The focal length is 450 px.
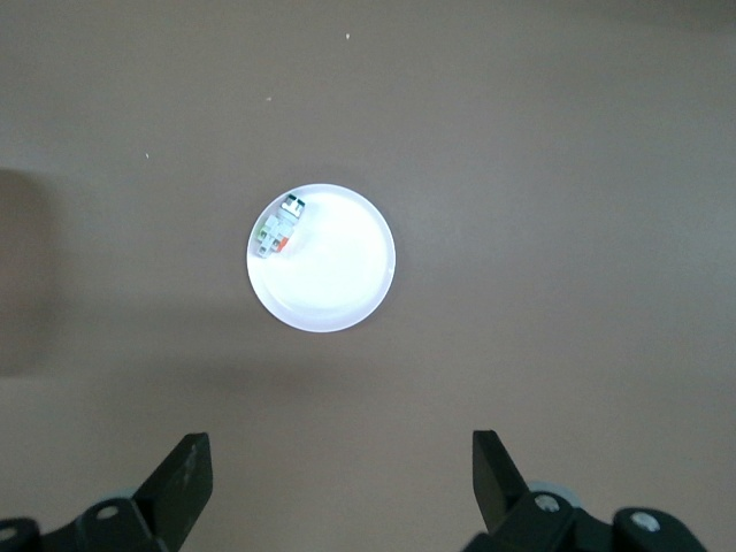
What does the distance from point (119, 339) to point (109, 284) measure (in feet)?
0.233

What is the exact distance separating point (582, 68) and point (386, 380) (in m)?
0.485

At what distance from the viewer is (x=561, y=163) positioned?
1.923 ft

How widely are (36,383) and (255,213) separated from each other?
1.152ft

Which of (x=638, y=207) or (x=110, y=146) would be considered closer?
(x=110, y=146)

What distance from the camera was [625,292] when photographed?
598 mm

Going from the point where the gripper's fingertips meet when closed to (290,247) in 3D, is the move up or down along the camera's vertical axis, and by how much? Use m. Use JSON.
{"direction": "up", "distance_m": 0.098}

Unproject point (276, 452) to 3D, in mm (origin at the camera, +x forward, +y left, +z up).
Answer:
(579, 123, -228)

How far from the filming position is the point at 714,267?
1.984ft

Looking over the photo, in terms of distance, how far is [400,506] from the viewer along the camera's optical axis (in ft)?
1.941

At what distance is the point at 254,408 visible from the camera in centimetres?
57.5

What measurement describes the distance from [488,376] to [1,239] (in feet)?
2.106

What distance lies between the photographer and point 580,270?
593 millimetres

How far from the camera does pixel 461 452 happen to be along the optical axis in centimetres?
59.4

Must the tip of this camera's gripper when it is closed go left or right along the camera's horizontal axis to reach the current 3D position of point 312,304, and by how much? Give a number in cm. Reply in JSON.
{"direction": "left", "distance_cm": 6.4}

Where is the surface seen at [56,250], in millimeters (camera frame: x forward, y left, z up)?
(552, 393, 35)

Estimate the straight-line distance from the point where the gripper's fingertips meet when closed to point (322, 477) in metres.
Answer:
0.470

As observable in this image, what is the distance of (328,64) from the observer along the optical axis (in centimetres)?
56.3

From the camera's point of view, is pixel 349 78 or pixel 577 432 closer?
pixel 349 78

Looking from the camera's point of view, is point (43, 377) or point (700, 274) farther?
point (700, 274)

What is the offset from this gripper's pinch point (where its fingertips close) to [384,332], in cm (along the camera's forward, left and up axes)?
(41.8, -2.9, -1.2)

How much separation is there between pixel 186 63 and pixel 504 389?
586 mm

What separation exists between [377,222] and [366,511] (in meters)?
0.382

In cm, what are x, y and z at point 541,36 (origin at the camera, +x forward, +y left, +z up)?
(57.8, -22.3, 31.7)

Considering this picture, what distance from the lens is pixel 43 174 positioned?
1.798ft
